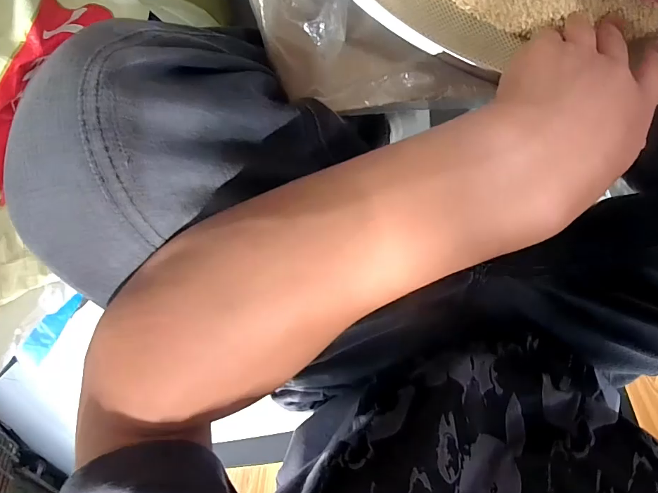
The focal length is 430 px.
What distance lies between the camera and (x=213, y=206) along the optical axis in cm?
20.3

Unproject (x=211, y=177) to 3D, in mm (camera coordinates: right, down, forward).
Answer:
(-57, -32, 199)

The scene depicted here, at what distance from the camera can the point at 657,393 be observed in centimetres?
68.5

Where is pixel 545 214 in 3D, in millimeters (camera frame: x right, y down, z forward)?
(86, -13, 155)

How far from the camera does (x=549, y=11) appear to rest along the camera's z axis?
235 mm

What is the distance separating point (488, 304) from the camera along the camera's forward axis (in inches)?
12.84

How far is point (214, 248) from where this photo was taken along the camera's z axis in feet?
0.57

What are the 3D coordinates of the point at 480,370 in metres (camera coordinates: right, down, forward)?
(0.086, 0.074, 0.233)

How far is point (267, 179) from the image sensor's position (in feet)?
0.73

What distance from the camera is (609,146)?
160 millimetres

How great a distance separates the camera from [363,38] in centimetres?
27.8

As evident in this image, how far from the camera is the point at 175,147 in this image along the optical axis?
0.608 feet
